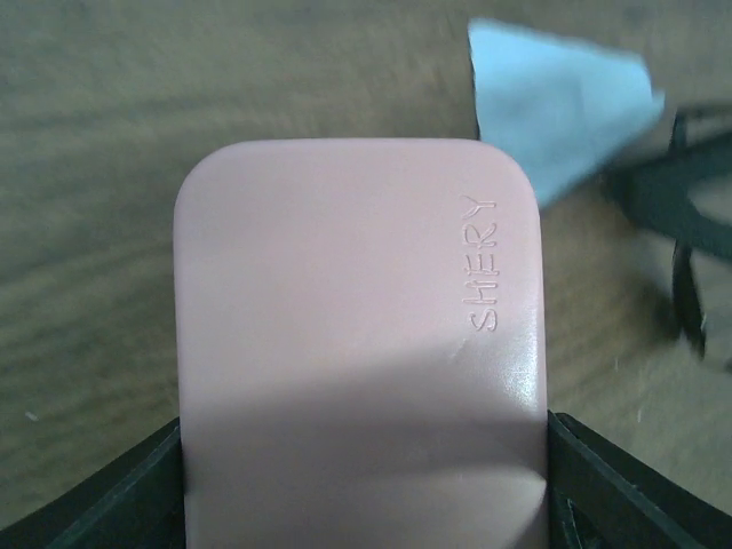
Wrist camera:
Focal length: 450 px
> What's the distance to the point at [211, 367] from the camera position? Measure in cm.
approximately 7.6 cm
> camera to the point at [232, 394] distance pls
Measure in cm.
approximately 7.7 cm
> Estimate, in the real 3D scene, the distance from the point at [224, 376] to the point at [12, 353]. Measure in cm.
approximately 14.5 cm
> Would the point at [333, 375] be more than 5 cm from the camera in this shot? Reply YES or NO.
YES
